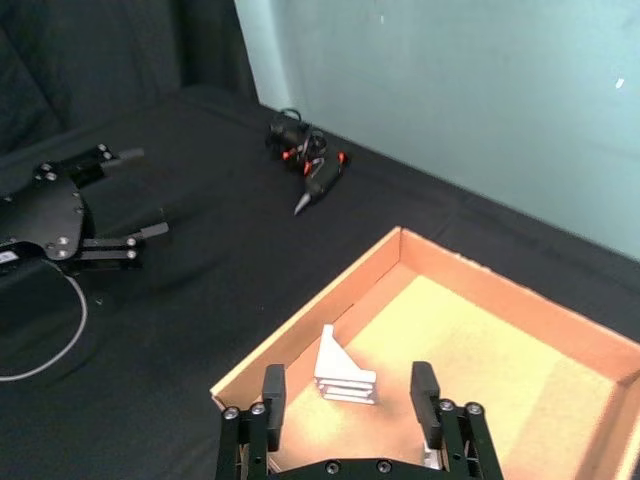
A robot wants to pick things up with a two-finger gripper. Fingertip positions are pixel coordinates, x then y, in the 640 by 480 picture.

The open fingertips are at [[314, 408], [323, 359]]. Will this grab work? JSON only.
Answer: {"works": false, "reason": "finger_hits_object"}

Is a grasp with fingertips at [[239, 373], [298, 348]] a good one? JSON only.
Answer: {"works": false, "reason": "misses"}

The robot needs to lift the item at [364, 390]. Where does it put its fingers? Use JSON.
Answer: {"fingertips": [[341, 426], [351, 334]]}

